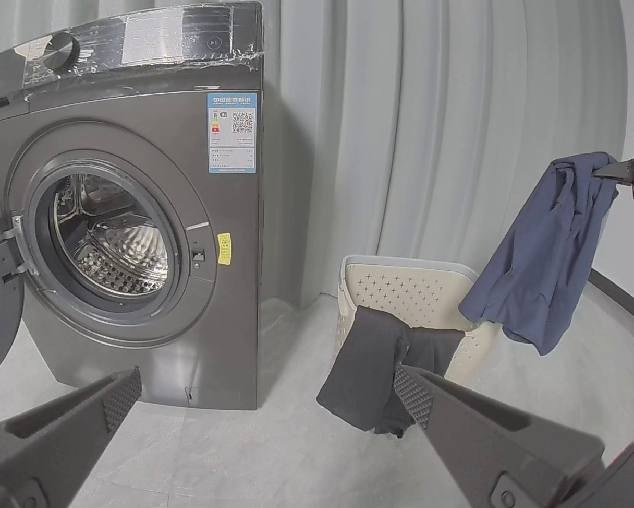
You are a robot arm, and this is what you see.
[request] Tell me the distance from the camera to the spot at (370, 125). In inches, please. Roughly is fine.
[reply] The spot at (370, 125) sits about 33 inches away.
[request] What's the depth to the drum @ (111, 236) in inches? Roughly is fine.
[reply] 25 inches or so.
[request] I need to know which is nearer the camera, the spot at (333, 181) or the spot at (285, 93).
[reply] Closer: the spot at (285, 93)
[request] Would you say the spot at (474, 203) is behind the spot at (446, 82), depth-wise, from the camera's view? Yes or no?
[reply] yes
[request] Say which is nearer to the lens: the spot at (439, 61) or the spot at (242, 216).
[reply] That's the spot at (242, 216).
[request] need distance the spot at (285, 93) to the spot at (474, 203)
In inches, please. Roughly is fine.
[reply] 35 inches or so.
